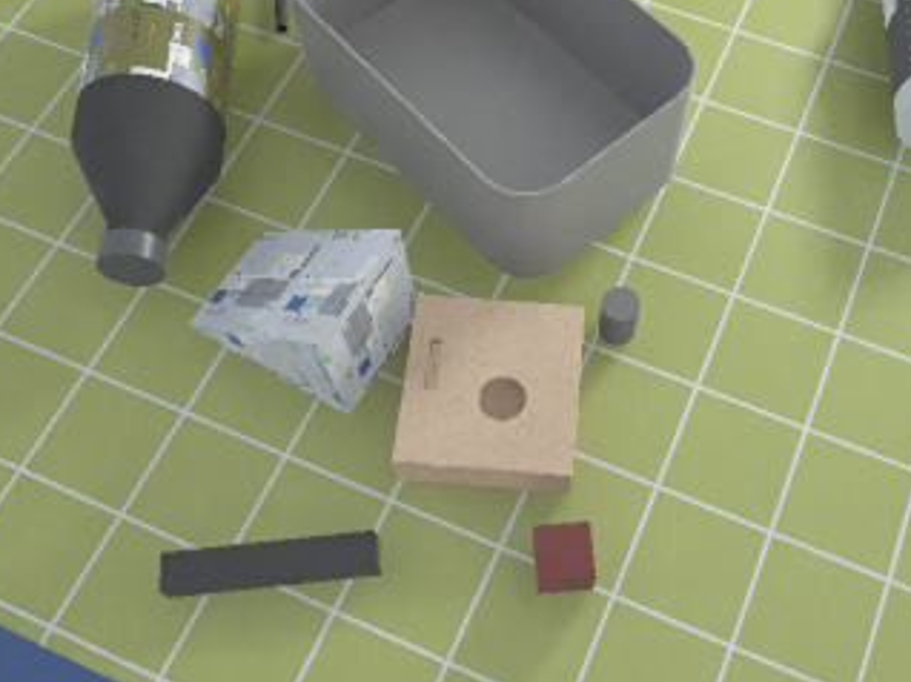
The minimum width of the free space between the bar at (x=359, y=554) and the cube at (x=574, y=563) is 0.068 meters.
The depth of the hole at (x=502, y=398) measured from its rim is 0.012 meters.
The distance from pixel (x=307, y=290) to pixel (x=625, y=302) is 0.143 meters.
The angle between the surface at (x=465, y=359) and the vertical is 90 deg.
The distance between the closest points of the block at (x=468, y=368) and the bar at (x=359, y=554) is 0.028 meters.
